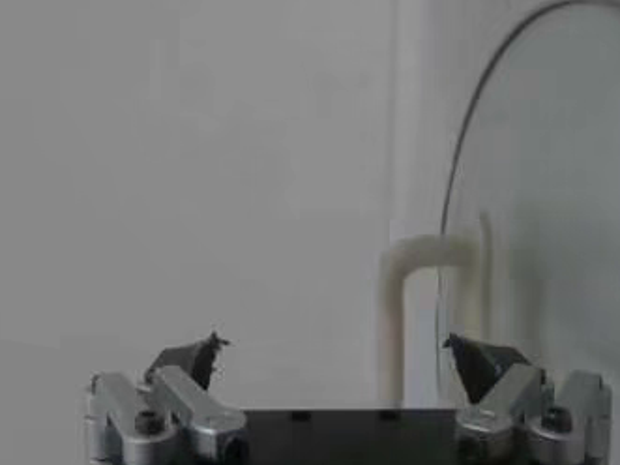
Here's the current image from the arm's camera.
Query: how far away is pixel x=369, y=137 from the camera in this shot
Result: 613mm
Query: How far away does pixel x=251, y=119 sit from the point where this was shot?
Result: 595mm
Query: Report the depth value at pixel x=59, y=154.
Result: 581mm
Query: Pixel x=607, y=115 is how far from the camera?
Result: 215mm
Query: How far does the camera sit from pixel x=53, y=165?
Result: 582mm
